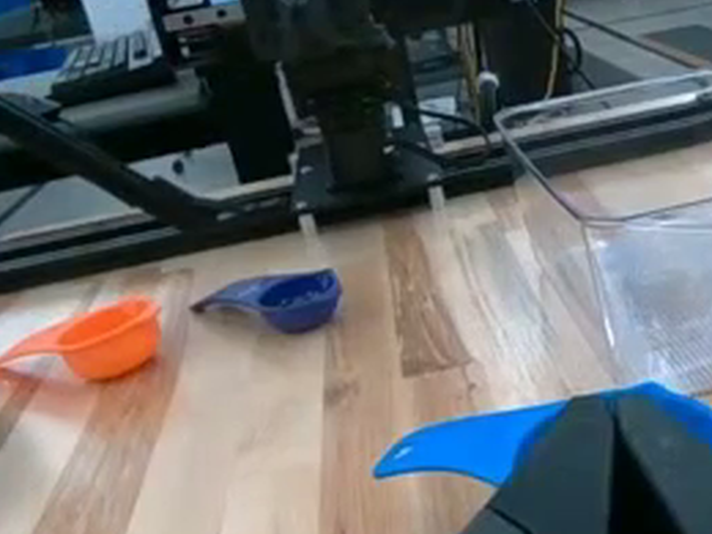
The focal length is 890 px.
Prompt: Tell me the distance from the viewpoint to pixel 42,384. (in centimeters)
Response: Around 59.6 cm

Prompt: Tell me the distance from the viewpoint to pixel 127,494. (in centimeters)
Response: Around 45.1 cm

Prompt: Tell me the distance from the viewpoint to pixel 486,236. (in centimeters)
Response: Around 64.9 cm

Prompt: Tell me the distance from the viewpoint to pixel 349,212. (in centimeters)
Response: Around 74.8 cm

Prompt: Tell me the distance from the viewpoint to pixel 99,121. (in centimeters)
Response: Around 112.1 cm

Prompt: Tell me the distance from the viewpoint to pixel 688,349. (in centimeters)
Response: Around 38.8 cm

